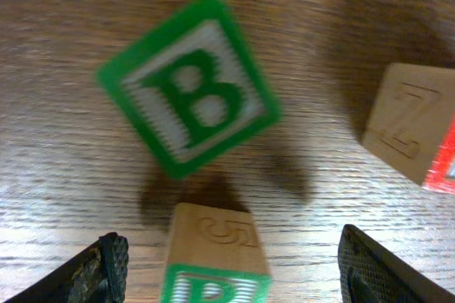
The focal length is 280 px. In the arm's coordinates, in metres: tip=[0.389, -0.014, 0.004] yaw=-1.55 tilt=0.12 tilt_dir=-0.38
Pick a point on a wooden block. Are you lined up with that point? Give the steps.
Wooden block: pixel (218, 269)
Going straight down, the gripper lands at: (220, 247)
Error right in the picture ≈ -0.002 m
Error up in the picture ≈ 0.007 m (measured parallel to the ground, though from here the point appears below the landing spot)
Picture right, in the arm's axes = (cos(yaw), sin(yaw)) = (cos(-1.55), sin(-1.55)) = (0.021, -1.000)
Picture up, in the arm's axes = (-sin(yaw), cos(yaw)) = (1.000, 0.021)
Move = error right × picture right + error up × picture up = -0.002 × (0.021, -1.000) + 0.007 × (1.000, 0.021) = (0.007, 0.002) m
Goal = tip + move = (0.389, -0.014) + (0.007, 0.002) = (0.396, -0.012) m
Distance to move = √(0.007² + 0.002²) = 0.007 m
Lined up (within 0.02 m)? 0.007 < 0.02, so yes
